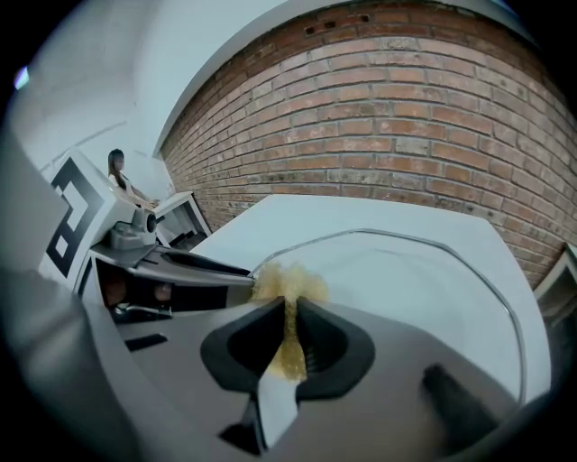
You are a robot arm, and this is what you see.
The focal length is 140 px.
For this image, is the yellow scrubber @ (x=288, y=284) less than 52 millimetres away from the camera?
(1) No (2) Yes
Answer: (1) No
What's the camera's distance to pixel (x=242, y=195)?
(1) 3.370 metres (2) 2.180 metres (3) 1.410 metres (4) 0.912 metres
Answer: (4) 0.912 metres
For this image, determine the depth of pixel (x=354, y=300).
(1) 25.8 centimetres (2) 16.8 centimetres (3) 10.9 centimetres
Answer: (2) 16.8 centimetres
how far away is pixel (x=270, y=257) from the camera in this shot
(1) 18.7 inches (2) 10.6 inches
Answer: (2) 10.6 inches
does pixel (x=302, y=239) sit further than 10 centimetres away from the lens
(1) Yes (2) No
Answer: (1) Yes
